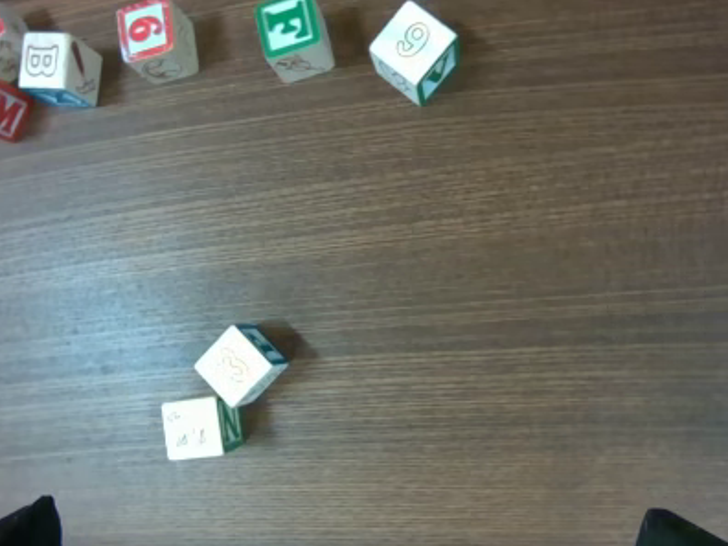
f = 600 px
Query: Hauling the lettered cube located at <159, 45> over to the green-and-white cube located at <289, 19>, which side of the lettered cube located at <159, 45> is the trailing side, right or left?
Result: Left
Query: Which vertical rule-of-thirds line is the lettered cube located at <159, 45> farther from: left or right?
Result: Right
